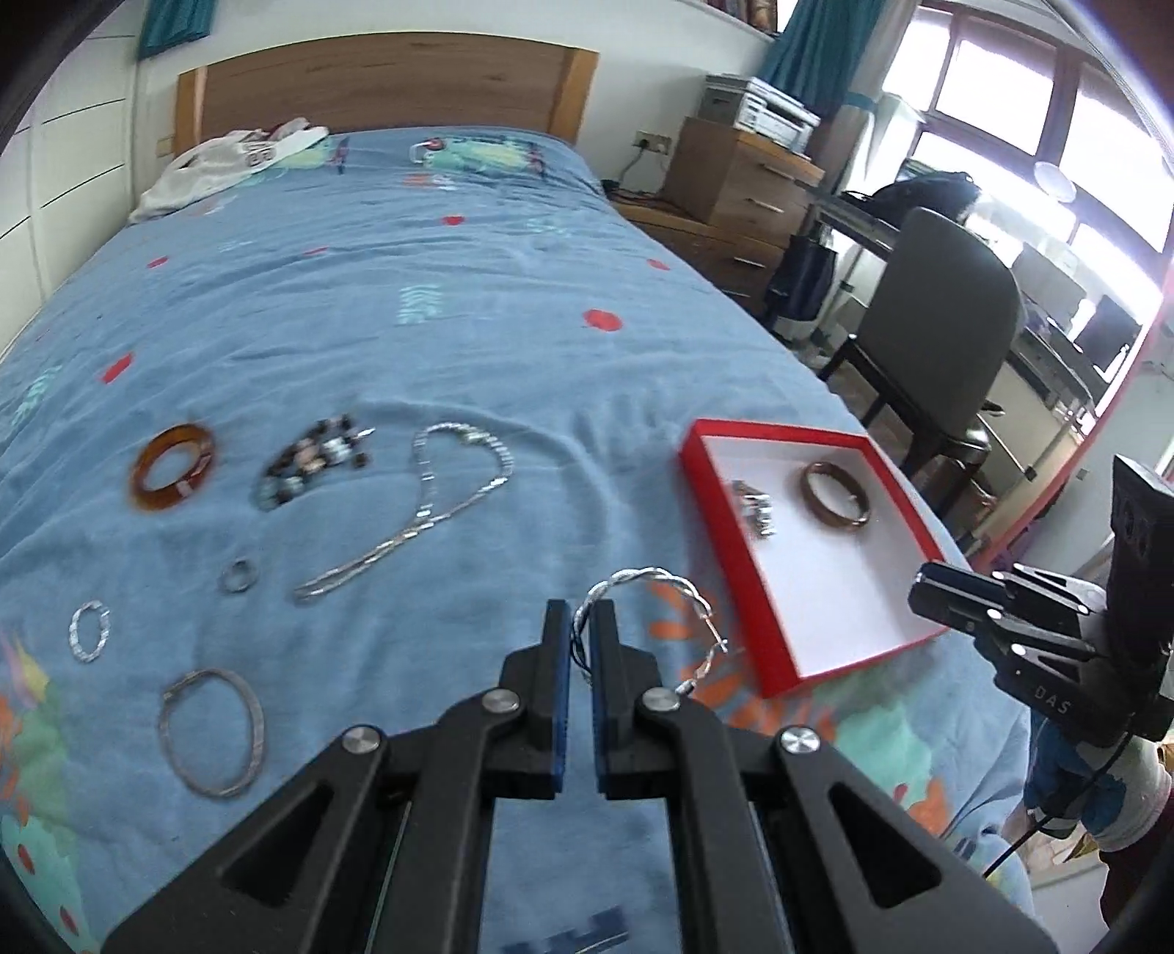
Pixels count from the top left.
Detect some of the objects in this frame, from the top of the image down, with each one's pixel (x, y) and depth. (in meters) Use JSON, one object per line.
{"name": "wooden drawer cabinet", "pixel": [726, 177], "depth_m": 1.287}
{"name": "wooden drawer cabinet", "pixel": [742, 268], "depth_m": 1.614}
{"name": "silver ring", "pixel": [756, 505], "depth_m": 0.323}
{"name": "brown bangle", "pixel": [828, 516], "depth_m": 0.334}
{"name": "silver chain necklace", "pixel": [423, 519], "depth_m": 0.253}
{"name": "silver ring", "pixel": [242, 574], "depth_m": 0.200}
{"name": "red and white box", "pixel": [813, 600], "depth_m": 0.286}

